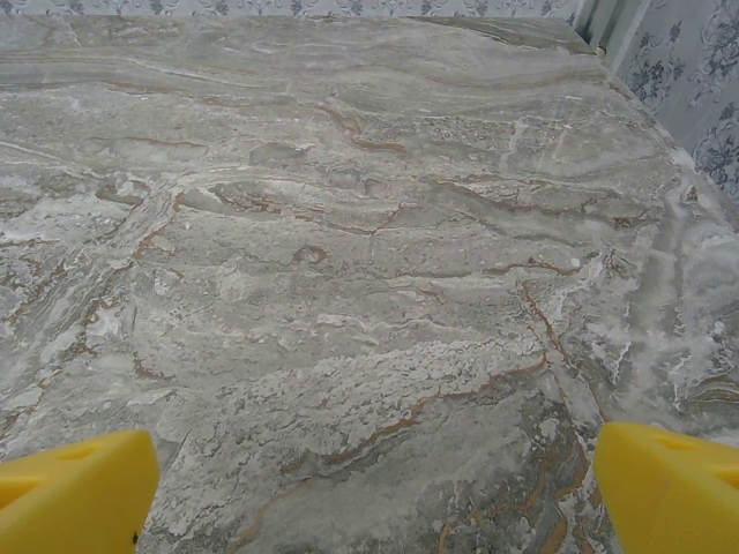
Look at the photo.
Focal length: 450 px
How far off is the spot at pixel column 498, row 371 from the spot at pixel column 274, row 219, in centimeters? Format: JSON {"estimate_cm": 12.4}
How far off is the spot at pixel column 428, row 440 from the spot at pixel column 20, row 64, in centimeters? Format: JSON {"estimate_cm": 35.3}
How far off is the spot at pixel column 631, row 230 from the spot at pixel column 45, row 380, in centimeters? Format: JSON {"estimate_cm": 26.6}
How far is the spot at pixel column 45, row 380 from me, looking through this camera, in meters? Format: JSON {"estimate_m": 0.162}
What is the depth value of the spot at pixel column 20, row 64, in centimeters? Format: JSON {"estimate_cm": 29.9}
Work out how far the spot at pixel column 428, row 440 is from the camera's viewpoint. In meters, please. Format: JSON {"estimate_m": 0.156}
